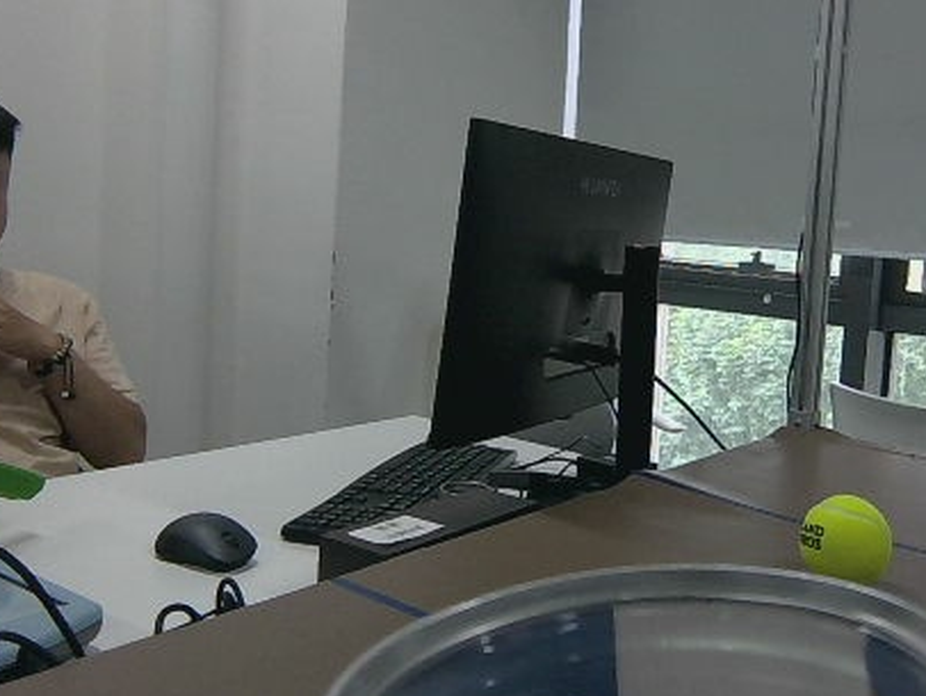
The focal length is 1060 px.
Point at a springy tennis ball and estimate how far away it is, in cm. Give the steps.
Position in the image: (842, 532)
Opposite edges: (800, 527), (890, 545)
Size in the image = √((890 − 800)² + (545 − 527)²) = 92 px
Real size ≈ 6.5 cm
Distance = focal length × real size / size in the image = 1060 × 6.5 / 92 = 74.9 cm
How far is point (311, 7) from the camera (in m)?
2.343
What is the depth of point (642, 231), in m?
1.352
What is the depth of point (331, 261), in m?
2.324
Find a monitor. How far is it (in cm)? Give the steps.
Position in the image: (557, 231)
Opposite edges: (542, 422), (578, 139)
Size in the image = √((578 − 542)² + (422 − 139)²) = 285 px
Real size ≈ 31.3 cm
Distance = focal length × real size / size in the image = 1060 × 31.3 / 285 = 116.4 cm
